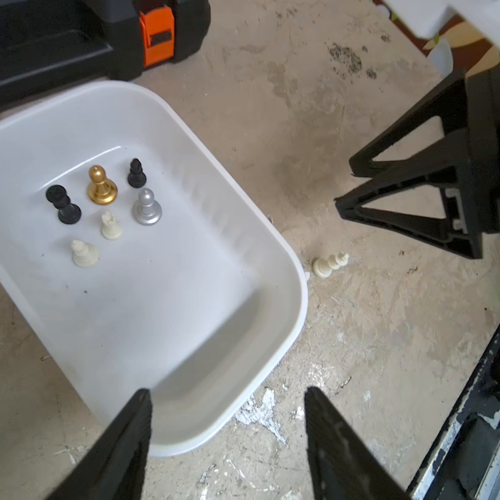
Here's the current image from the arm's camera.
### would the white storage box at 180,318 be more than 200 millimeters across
no

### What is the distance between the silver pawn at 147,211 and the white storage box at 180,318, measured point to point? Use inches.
Close to 3.7 inches.

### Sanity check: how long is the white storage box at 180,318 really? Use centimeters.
Somewhere around 24.5 centimeters.

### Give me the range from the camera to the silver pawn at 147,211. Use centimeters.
25.3 centimeters from the camera.

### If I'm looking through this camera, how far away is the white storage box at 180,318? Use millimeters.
It's roughly 244 millimeters from the lens.

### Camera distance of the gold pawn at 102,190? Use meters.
The depth is 0.249 meters.

